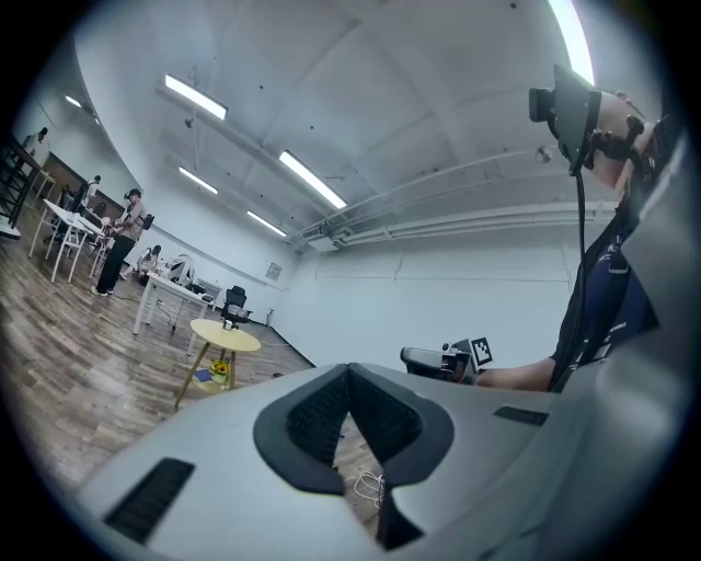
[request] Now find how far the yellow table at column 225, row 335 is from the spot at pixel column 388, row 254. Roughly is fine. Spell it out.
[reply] Three hundred five centimetres.
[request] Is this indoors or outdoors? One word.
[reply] Indoors
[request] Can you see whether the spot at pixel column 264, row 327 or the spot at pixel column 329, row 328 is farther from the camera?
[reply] The spot at pixel column 264, row 327.
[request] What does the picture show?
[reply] A fisheye view past a gripper's jaws shows a large white-walled room with a small yellow table, white desks, an office chair and several people, one of them close by on the right wearing head-mounted gear.
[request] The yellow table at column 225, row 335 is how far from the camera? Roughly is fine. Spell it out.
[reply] One hundred twelve centimetres.
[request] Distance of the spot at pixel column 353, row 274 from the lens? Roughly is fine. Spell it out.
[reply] Three hundred eighty-five centimetres.
